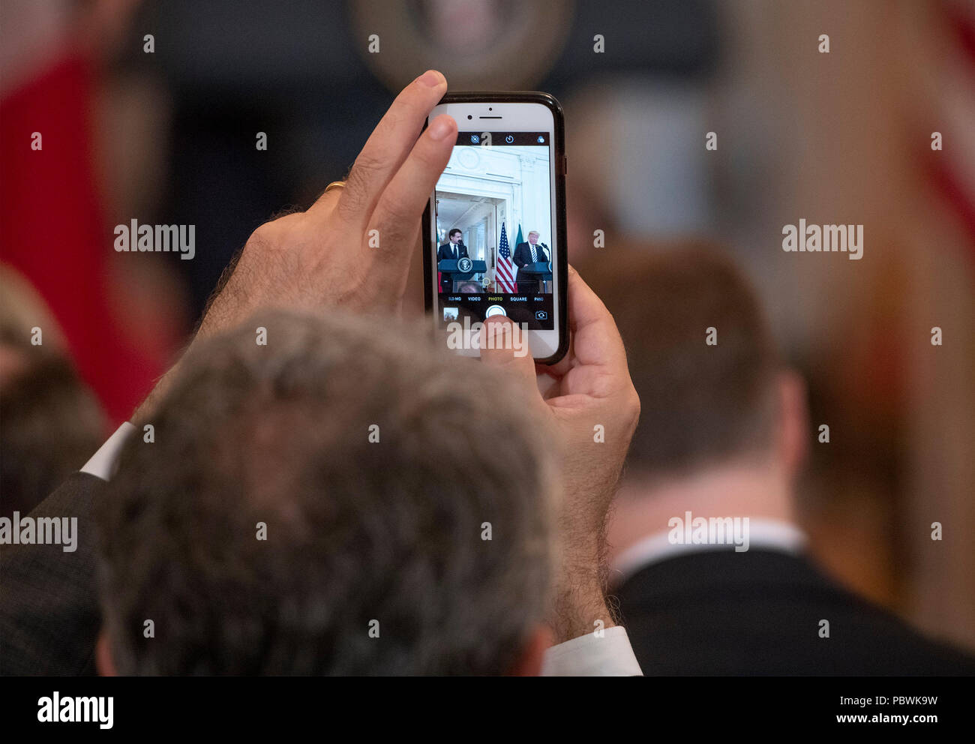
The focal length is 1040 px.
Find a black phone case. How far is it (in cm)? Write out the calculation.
Pixel: (559, 202)
Opposite edges: (512, 91), (537, 361)
Size in pixels = √((537 - 512)² + (361 - 91)²) = 271 px
Physical size ≈ 14.1 cm
Depth = focal length × physical size / size in pixels = 1040 × 14.1 / 271 = 54.1 cm
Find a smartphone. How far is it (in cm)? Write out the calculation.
Pixel: (499, 224)
Opposite edges: (478, 355), (503, 94)
Size in pixels = √((503 - 478)² + (355 - 94)²) = 262 px
Physical size ≈ 13.5 cm
Depth = focal length × physical size / size in pixels = 1040 × 13.5 / 262 = 53.6 cm
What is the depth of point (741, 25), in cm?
72.8
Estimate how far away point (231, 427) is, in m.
0.34
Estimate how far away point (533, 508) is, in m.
0.36
